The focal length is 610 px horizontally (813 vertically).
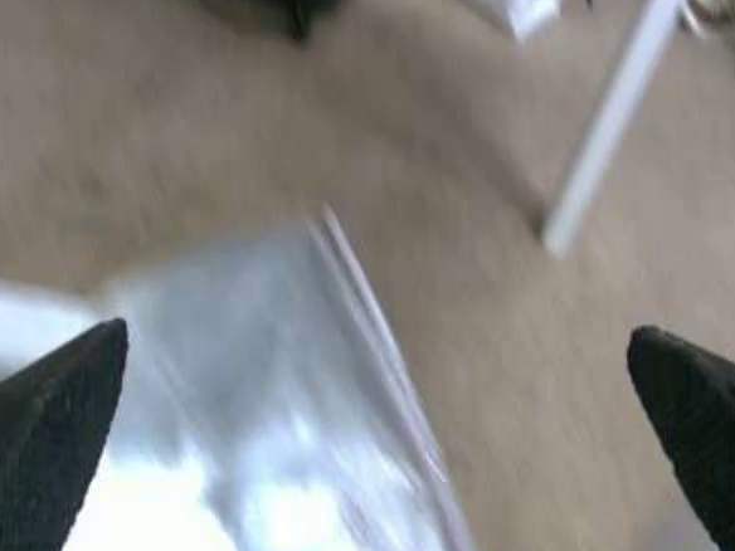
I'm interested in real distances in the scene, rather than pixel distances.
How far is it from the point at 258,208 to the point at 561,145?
52.2 centimetres

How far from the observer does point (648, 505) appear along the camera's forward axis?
0.622 meters

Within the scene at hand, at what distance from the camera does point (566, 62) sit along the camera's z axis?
1.170 m

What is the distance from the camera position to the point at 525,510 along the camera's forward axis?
577mm

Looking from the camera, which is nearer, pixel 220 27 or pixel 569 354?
pixel 569 354

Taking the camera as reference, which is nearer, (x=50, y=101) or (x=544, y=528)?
(x=544, y=528)

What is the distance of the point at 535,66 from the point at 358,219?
53.1 centimetres

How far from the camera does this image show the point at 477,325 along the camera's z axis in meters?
0.711

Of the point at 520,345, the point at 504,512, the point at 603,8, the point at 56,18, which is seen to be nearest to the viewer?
the point at 504,512

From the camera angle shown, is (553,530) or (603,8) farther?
(603,8)

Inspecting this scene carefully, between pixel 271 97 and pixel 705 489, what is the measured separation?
819 millimetres

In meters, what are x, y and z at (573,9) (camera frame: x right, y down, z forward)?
(0.426, -0.415, 1.323)

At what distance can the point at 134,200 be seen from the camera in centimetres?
68.2

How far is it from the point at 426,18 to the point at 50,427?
1113mm

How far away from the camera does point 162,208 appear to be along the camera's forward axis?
0.690 meters

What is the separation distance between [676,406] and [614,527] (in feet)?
1.779

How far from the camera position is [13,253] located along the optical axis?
594mm

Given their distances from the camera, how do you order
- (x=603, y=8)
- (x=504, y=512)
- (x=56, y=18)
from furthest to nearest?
(x=603, y=8)
(x=56, y=18)
(x=504, y=512)

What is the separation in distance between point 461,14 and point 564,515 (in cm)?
79.6

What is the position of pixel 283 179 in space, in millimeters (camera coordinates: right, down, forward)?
(-107, -91, 775)

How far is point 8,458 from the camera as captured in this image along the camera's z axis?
7.3 centimetres

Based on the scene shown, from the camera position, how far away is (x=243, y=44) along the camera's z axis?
0.926m

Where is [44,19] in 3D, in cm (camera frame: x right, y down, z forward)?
(-45.5, -27.1, 83.6)
